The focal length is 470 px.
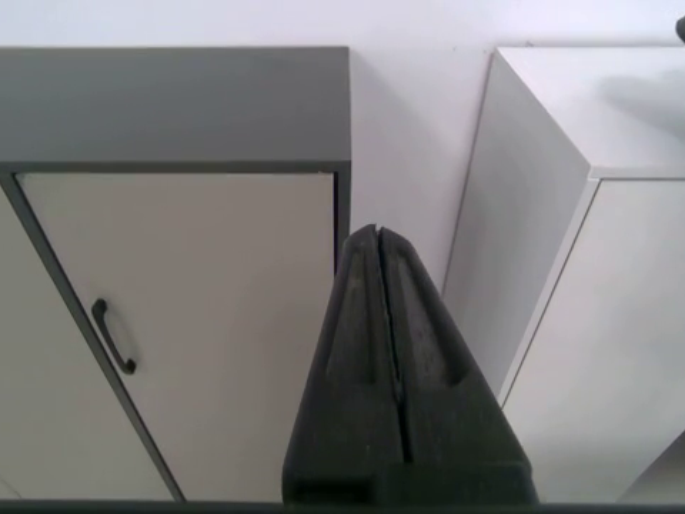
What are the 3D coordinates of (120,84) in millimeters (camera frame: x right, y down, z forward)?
(-211, -163, 449)

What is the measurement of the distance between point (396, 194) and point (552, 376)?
0.312 metres

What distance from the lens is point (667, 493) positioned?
785 mm

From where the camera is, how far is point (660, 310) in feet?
1.432

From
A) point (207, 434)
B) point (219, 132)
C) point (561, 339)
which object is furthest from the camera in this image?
point (207, 434)

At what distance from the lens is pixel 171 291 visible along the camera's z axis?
41.9cm

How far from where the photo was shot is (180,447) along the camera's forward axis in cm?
62.2

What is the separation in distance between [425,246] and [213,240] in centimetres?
42.8

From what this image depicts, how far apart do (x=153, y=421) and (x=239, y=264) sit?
305 mm

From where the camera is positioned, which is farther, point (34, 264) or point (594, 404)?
point (594, 404)

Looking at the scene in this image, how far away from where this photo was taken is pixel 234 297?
0.423 meters

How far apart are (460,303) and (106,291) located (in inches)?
17.88

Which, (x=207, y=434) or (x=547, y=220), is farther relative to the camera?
(x=207, y=434)

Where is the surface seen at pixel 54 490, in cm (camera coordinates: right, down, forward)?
(-44.7, 36.2, 72.5)

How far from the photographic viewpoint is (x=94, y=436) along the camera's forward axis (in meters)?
0.604

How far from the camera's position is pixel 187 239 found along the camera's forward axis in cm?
37.9

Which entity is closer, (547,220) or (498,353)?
(547,220)

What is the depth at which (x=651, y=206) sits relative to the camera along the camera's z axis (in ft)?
1.162

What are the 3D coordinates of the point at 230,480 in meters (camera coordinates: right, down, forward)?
(-0.166, 0.328, 0.691)

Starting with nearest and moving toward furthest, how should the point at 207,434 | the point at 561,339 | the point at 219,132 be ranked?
the point at 219,132, the point at 561,339, the point at 207,434

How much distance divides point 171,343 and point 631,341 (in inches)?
17.84

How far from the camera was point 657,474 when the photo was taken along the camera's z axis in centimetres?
79.9

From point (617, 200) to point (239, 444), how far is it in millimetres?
512
